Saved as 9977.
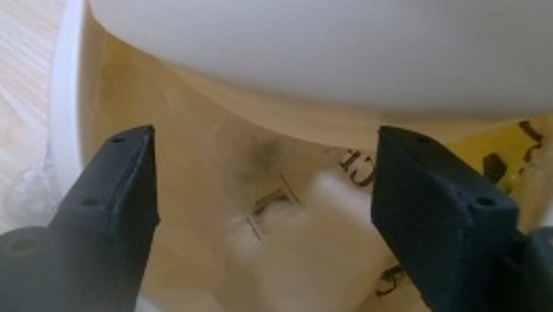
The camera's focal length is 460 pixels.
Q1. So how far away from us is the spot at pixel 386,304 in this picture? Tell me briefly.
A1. 22.2 cm or so.

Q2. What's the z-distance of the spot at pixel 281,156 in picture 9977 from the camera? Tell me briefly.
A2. Approximately 25.7 cm.

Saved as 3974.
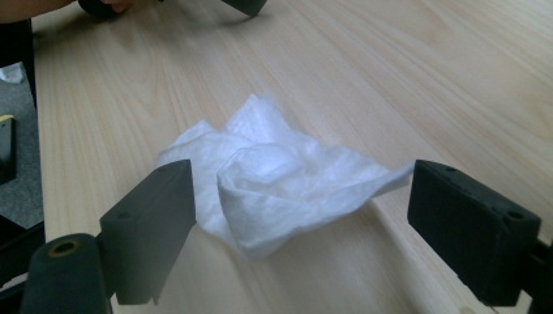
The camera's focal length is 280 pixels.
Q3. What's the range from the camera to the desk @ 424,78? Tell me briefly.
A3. It's 16.1 cm away.

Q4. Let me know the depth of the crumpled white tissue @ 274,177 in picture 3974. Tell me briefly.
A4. Somewhere near 11.6 cm.

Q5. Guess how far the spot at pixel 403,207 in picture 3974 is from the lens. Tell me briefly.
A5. Estimated at 12.7 cm.

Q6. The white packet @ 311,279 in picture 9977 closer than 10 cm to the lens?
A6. no

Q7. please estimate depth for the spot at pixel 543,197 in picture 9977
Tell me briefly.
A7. Somewhere near 7.4 cm.

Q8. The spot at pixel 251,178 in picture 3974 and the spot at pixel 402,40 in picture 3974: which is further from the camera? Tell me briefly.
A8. It's the spot at pixel 402,40 in picture 3974.

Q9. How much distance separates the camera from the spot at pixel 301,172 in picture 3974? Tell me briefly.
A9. Roughly 11.9 cm.

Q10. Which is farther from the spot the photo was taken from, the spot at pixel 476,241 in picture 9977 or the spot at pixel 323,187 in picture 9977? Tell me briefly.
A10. The spot at pixel 323,187 in picture 9977 is deeper.

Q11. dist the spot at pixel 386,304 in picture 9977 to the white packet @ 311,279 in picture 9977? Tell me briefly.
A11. My estimate is 3.6 cm.

